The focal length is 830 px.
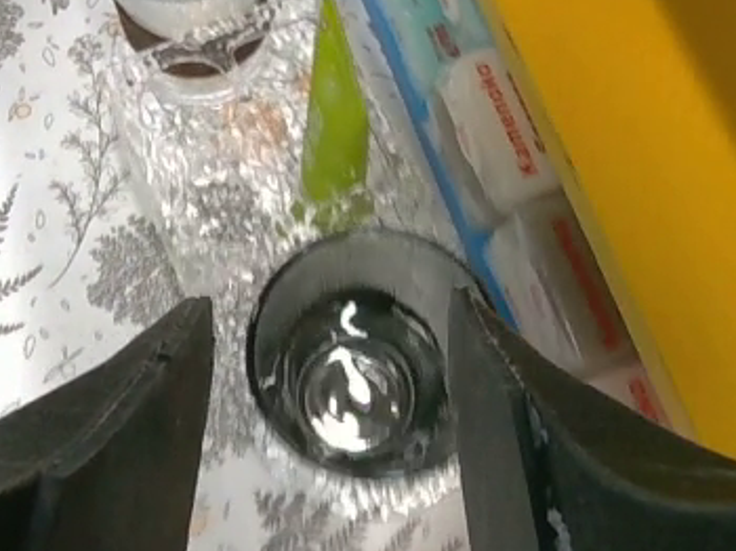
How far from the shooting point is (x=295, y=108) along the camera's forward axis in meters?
0.407

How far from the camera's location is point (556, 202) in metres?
0.332

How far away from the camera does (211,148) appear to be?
398mm

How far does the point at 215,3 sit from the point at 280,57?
104 millimetres

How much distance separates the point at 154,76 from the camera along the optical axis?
0.407 metres

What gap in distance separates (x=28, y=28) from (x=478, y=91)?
9.27 inches

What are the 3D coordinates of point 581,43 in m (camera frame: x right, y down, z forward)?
(0.070, -0.076, 0.268)

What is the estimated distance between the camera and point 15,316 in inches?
14.56

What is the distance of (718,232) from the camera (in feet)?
0.831

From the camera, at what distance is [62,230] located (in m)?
0.382

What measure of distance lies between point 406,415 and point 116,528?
24.8cm

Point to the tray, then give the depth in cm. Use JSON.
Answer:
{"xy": [179, 188], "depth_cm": 39.1}

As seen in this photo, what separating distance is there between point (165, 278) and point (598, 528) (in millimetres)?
334

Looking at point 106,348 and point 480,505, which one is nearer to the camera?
point 480,505

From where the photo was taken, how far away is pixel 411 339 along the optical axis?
0.331 meters

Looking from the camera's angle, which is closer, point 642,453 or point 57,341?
point 642,453

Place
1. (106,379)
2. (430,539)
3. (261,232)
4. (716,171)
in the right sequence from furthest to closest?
1. (261,232)
2. (430,539)
3. (716,171)
4. (106,379)

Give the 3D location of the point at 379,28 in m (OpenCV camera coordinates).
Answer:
(0.006, -0.126, 0.415)
